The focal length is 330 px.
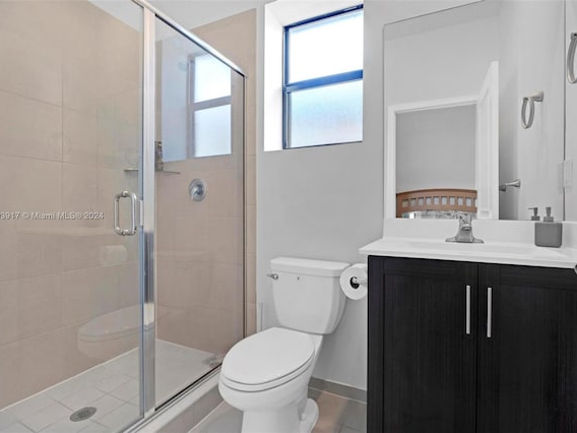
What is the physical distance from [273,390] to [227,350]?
3.10 ft

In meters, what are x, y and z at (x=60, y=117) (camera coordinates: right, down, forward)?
(-1.00, -0.44, 1.48)

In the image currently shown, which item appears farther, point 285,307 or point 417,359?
point 285,307

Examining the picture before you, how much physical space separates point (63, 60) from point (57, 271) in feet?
3.08

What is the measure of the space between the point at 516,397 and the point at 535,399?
0.05 metres

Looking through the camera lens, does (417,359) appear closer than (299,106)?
Yes

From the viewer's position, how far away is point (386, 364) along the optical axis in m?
1.19

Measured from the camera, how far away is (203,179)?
1.95m

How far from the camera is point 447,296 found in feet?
3.67

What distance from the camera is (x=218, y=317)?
204 cm

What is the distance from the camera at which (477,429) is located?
1.07 metres

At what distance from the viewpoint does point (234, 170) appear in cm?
211

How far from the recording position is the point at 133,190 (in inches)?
60.4

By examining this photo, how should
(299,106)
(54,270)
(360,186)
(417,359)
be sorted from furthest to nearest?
(299,106)
(360,186)
(54,270)
(417,359)

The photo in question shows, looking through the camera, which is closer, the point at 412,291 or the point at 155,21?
the point at 412,291

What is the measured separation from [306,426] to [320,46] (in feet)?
7.22

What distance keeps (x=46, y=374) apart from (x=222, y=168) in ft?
4.33

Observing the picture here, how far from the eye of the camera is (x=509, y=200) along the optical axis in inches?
57.0

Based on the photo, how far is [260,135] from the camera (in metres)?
2.09

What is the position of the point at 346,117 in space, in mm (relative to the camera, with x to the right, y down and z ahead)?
(365, -614, 2020)

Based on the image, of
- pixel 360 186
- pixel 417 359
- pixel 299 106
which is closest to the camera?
pixel 417 359

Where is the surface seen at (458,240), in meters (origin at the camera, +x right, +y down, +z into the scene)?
(0.76, 0.11, 1.45)

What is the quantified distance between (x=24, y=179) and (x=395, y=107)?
171 cm
